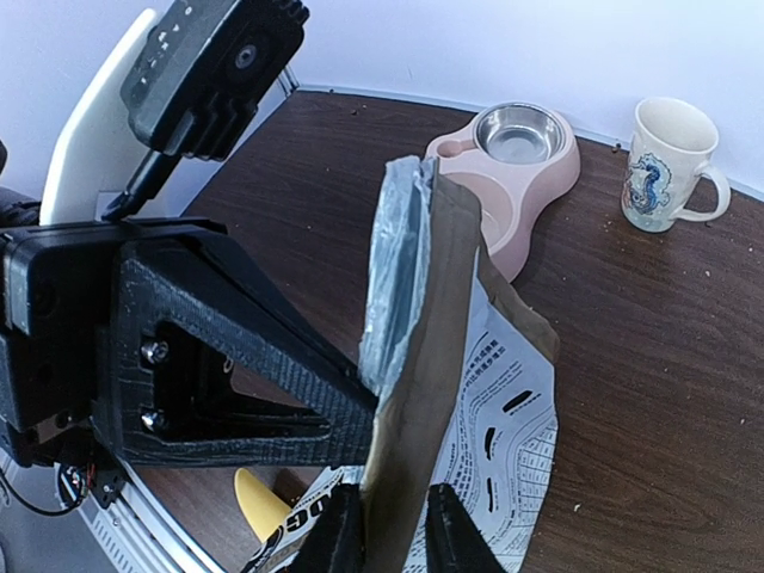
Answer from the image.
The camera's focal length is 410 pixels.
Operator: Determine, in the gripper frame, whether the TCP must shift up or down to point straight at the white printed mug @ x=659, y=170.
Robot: up
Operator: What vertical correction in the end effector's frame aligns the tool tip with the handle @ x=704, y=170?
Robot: up 6.8 centimeters
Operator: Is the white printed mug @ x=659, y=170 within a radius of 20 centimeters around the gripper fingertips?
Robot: no
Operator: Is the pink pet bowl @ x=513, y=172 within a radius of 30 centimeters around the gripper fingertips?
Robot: no
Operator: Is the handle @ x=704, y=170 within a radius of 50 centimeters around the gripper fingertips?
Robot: yes
